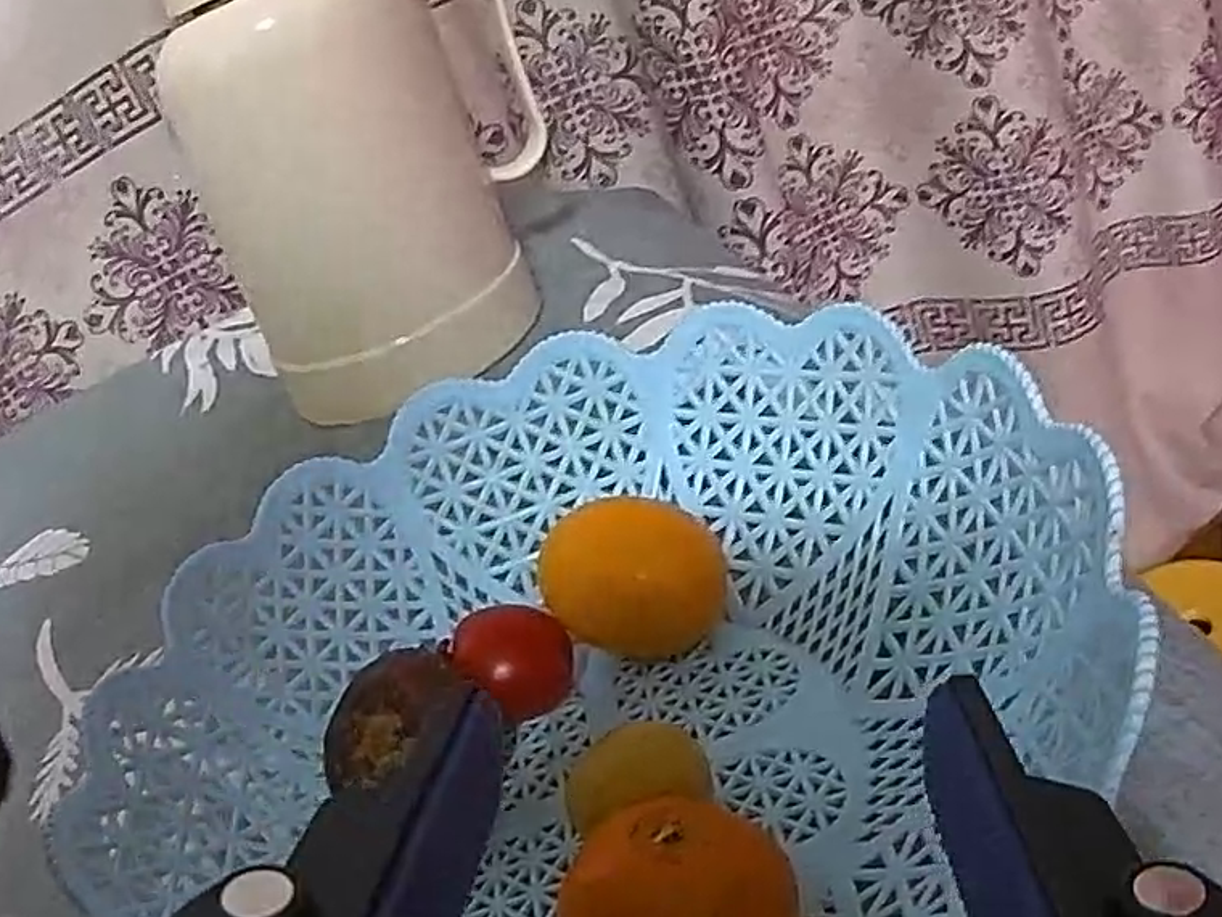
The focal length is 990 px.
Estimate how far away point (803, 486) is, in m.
0.238
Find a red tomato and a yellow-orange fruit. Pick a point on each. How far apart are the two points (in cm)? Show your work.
Red tomato: at (515, 658), depth ~ 21.4 cm
Yellow-orange fruit: at (635, 573), depth ~ 21.7 cm
Offset across the image ~ 3.3 cm
Depth offset = 21.7 - 21.4 = 0.3 cm
Total distance = sqrt(offset across the image**2 + depth offset**2) = sqrt(3.3**2 + 0.3**2) = 3.3 cm
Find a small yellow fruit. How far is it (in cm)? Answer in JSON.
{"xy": [635, 771], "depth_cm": 17.4}
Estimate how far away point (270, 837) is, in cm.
19.1
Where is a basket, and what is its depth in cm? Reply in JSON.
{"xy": [804, 417], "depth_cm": 23.8}
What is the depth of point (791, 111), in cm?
70.6
